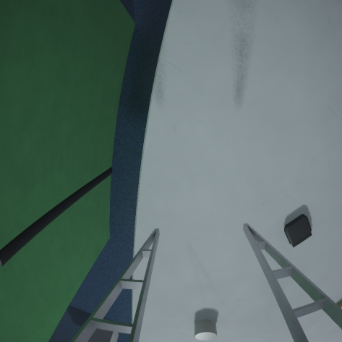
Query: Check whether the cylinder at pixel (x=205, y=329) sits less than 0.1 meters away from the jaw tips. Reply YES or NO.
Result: NO
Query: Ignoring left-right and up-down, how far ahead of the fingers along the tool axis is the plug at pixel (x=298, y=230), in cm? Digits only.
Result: 4.4
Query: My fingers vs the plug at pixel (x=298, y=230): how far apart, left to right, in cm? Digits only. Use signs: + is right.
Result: +12.5
